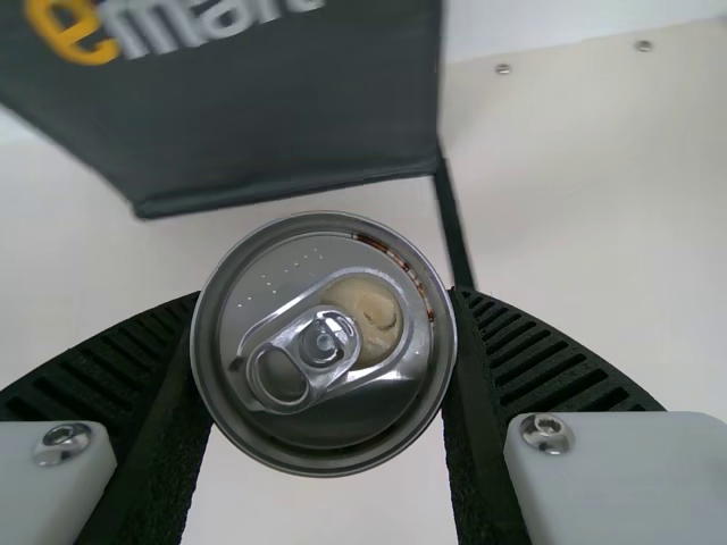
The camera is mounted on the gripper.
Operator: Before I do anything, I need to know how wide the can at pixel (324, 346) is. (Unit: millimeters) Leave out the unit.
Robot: 54
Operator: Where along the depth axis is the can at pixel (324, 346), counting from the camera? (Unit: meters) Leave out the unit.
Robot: 0.090
